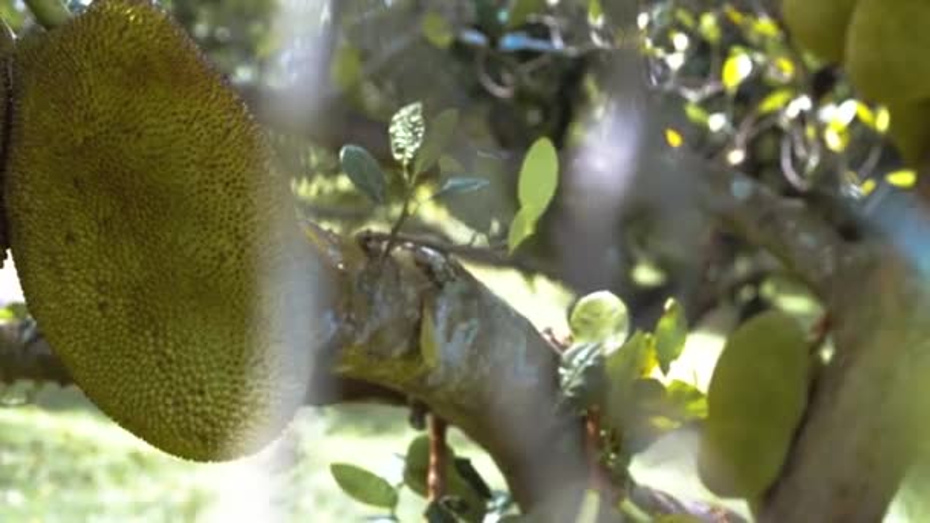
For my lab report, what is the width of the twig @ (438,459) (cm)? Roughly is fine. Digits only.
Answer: 2
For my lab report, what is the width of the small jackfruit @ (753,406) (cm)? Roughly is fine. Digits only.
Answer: 15
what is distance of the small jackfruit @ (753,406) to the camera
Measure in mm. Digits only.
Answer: 2760
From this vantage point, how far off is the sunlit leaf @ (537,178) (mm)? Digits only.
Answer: 2167
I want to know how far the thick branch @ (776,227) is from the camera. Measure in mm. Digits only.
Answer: 3098
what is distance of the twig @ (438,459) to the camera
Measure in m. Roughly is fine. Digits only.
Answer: 2.52
